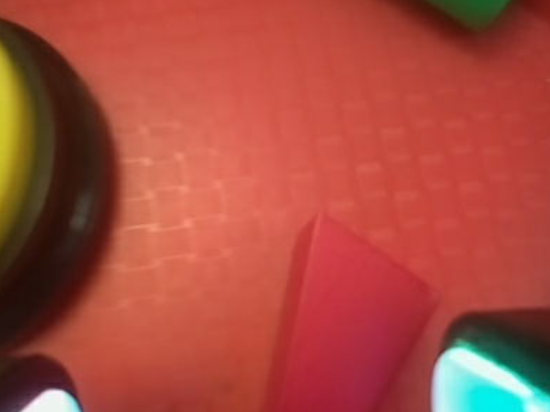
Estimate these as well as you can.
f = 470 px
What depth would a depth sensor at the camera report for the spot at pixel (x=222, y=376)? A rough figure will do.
105 mm
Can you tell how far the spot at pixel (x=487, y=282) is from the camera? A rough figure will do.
112 mm
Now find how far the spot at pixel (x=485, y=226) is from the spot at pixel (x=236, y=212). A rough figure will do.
62 mm
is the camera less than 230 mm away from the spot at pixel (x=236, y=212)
Yes
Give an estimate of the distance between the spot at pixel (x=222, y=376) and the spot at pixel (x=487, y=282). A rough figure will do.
67 mm
